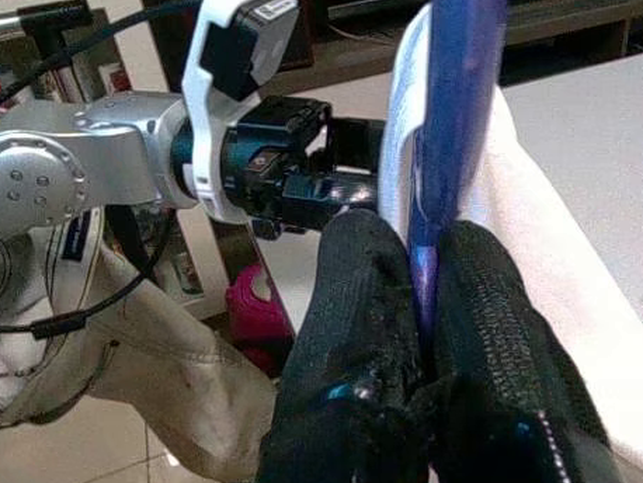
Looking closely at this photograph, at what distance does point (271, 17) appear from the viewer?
0.226 m

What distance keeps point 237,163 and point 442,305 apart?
198mm

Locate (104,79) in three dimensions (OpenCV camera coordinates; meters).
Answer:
(-0.421, -0.318, 1.106)

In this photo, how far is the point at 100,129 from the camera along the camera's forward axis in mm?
279

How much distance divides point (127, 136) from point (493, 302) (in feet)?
0.801

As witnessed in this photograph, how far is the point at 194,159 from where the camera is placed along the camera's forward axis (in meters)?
0.262

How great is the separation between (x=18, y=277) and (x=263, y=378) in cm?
30.2

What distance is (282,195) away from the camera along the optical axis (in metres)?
0.242

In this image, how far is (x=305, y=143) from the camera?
10.22 inches

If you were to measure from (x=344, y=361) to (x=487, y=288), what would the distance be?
0.069ft

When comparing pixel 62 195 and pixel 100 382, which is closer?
pixel 62 195

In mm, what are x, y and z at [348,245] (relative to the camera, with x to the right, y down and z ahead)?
(4, 0, 80)

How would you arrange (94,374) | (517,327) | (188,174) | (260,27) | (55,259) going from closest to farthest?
(517,327) < (260,27) < (188,174) < (55,259) < (94,374)

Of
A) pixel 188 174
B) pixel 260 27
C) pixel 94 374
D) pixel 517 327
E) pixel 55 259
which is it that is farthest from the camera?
pixel 94 374

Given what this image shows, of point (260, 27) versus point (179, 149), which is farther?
point (179, 149)

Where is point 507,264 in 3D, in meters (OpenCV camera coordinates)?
(0.026, 0.003, 0.076)

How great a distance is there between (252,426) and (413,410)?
607 mm

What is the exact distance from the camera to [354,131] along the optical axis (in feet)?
0.906

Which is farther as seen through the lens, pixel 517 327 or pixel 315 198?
pixel 315 198

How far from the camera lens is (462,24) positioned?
0.060 m

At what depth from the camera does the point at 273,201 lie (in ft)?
0.807

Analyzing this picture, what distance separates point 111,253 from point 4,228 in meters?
0.158

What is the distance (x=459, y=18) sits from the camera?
60 millimetres
